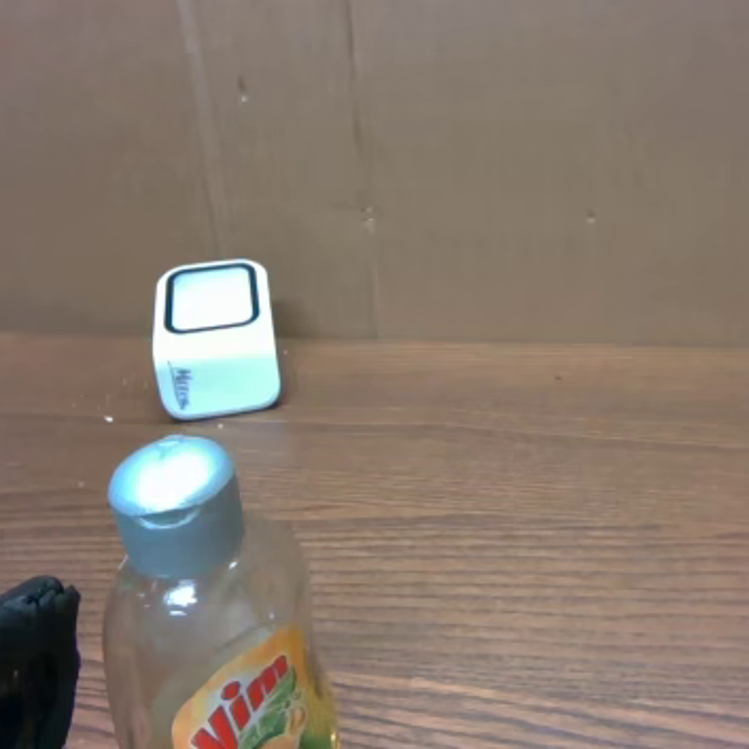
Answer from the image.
> If the image were rotated 180 degrees, which side would the white barcode scanner be on, left or right?
right
> If y increases upward from the bottom of the image, is the y of the bottle located at (217,684) minus the y of the white barcode scanner negative or positive?
negative
> If the white barcode scanner were perfectly sharp in this shot, would any blur on the bottle located at (217,684) come from it being in front of the focus or behind the focus?
in front of the focus
> Pulling the white barcode scanner toward the side edge of the photo it's closest to: right or left?
left
